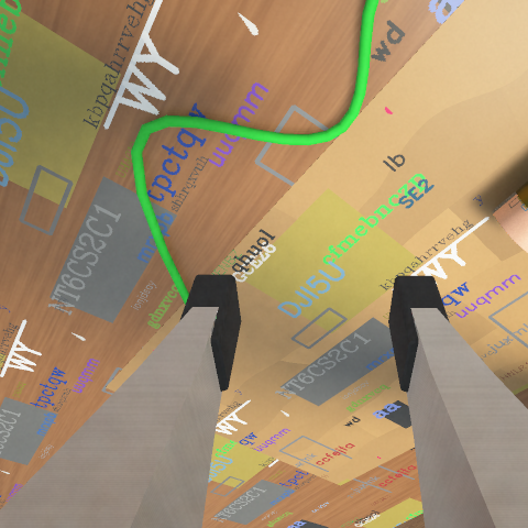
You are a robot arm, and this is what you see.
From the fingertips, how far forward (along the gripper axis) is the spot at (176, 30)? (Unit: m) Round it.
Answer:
Roughly 0.13 meters.
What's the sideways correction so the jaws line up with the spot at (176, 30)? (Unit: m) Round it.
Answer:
Left: 0.06 meters.
